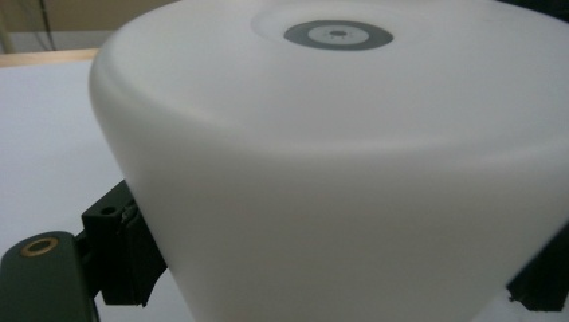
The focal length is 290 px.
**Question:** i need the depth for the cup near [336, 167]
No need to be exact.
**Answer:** The cup near [336, 167] has a depth from the camera of 5 centimetres.

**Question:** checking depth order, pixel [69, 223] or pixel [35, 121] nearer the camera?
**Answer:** Of pixel [69, 223] and pixel [35, 121], the shallower in depth is pixel [69, 223].

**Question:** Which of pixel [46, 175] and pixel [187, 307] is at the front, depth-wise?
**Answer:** Of pixel [187, 307] and pixel [46, 175], the one nearer the lens is pixel [187, 307].

